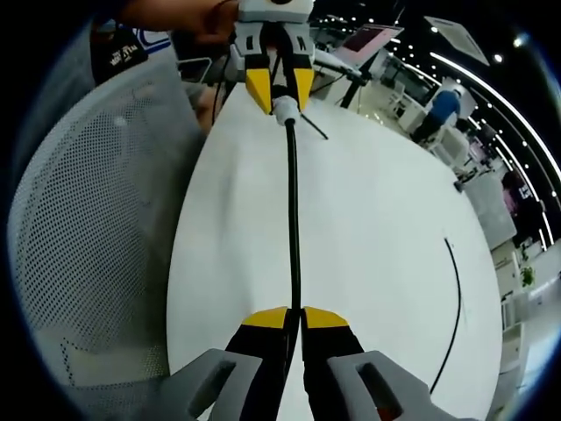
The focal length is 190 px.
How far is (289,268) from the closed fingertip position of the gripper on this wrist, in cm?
8.3

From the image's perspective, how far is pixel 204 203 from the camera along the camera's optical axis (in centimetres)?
21.8

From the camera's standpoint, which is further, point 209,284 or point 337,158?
point 337,158

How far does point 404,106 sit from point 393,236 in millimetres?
4073

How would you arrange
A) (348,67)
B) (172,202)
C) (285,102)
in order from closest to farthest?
1. (285,102)
2. (172,202)
3. (348,67)

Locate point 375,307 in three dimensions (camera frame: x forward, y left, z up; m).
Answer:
(0.211, -0.118, -0.119)

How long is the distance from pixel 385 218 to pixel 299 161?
18.6cm

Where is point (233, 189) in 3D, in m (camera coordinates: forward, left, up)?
(0.242, 0.074, 0.039)

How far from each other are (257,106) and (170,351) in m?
0.482

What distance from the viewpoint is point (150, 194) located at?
0.184 metres

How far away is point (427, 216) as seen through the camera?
0.370 meters

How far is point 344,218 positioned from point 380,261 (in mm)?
88

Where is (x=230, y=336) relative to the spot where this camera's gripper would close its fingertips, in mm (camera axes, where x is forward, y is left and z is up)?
(25, 61, -54)

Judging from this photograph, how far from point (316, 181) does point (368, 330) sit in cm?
23.6

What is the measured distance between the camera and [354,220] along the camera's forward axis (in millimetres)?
278

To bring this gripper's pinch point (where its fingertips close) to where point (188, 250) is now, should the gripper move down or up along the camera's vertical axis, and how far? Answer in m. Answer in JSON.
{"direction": "up", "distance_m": 0.027}

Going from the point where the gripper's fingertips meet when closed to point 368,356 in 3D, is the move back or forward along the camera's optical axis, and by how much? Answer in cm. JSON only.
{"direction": "back", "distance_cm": 7.6}

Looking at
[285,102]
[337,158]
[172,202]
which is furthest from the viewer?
[337,158]

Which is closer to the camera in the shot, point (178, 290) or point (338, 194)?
point (178, 290)

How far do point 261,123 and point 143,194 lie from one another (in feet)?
0.888

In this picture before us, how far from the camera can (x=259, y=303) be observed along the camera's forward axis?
0.177m

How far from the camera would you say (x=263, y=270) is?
19.8 centimetres

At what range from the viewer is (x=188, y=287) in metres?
0.163

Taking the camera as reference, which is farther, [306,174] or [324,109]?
[324,109]

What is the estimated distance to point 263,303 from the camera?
0.179m

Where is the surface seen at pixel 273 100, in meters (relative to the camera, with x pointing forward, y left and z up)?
(0.140, 0.013, 0.105)

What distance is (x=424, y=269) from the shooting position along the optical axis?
275mm
